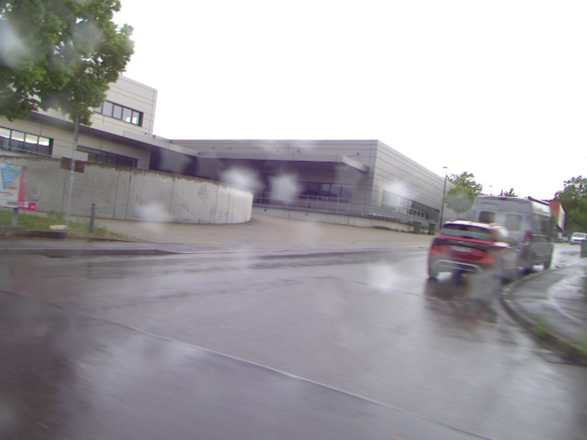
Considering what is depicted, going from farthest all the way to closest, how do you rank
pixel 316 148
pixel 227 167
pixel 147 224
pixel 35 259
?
1. pixel 227 167
2. pixel 316 148
3. pixel 147 224
4. pixel 35 259

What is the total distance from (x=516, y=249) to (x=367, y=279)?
4.98m

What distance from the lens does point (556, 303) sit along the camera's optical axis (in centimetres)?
987

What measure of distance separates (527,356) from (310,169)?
1496 inches

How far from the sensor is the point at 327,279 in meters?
10.6

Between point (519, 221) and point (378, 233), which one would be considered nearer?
point (519, 221)

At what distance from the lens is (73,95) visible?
49.6ft

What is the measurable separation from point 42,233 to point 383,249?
14595 millimetres

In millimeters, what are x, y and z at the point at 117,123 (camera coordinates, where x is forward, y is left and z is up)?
(39307, 14720, 7780)

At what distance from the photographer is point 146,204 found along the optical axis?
21696 mm

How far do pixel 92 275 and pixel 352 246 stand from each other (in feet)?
46.9

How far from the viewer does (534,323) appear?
25.2 ft

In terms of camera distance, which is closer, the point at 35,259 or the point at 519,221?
the point at 35,259

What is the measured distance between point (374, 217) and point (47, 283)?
3199 centimetres

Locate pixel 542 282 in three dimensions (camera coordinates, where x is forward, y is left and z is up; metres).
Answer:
(14.05, -7.08, -1.71)

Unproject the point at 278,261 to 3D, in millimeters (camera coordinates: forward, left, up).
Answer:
(13003, 407, -1101)

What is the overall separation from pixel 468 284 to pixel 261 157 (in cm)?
2974

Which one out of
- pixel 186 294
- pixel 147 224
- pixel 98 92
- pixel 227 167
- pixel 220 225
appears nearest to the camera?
pixel 186 294

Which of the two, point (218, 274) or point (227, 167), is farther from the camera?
point (227, 167)

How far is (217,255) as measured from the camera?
13.1m

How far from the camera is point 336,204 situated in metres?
42.1

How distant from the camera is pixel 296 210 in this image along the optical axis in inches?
1603

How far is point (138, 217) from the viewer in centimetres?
2161
